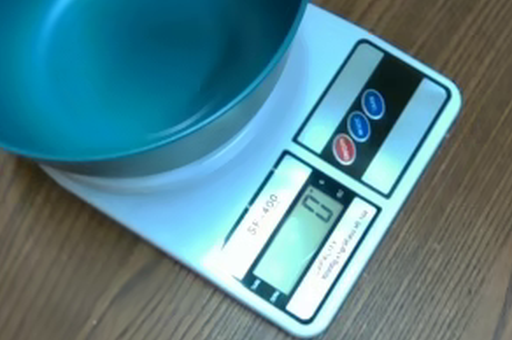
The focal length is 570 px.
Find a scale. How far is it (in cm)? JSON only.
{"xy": [269, 214], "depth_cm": 27.6}
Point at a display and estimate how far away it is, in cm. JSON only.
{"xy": [312, 218], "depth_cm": 27.6}
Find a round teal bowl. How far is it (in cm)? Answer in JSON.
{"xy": [99, 34], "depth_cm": 28.9}
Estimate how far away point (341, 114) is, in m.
0.286
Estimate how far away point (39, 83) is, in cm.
28.1
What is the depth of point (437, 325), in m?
0.276
